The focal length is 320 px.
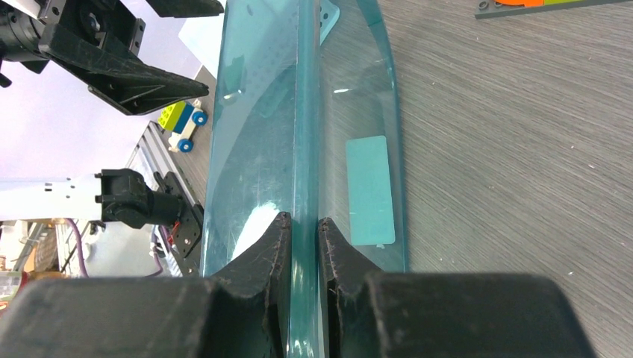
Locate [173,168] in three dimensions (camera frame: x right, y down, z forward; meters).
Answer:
(-0.298, -0.032, 0.689)

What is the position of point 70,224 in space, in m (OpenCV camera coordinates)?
(-0.759, 0.131, 1.001)

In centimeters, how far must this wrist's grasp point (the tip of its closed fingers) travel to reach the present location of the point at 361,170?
23.9

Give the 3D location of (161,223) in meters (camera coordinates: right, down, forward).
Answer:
(-0.279, 0.075, 0.595)

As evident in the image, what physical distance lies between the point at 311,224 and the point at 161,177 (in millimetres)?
655

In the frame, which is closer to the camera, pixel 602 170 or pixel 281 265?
pixel 281 265

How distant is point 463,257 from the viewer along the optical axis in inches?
12.27

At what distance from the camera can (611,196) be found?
10.07 inches

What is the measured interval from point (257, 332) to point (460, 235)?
1.008 feet

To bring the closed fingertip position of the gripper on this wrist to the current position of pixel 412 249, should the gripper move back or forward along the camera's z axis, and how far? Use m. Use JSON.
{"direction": "forward", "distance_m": 0.195}

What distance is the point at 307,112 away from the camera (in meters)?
0.15

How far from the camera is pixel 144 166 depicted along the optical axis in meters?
0.78

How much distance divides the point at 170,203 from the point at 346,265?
58.1 centimetres

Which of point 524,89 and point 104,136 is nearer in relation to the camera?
point 524,89

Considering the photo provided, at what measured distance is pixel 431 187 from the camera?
34.7 cm

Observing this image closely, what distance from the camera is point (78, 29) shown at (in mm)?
272

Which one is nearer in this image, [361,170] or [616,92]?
[616,92]

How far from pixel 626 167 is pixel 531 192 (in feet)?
0.22

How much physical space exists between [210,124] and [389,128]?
0.40 meters

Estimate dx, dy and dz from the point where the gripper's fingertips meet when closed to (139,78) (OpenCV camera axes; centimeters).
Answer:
(-14.4, -10.7, 12.2)

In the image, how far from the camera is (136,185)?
541 mm

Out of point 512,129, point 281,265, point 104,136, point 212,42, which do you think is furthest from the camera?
point 104,136

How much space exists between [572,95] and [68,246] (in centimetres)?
124.9

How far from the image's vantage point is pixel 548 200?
28.0 cm

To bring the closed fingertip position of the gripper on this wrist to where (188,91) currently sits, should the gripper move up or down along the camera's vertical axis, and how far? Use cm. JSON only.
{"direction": "up", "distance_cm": 10.3}

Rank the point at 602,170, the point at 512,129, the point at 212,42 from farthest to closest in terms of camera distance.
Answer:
1. the point at 212,42
2. the point at 512,129
3. the point at 602,170

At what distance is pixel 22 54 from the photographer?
0.972 feet
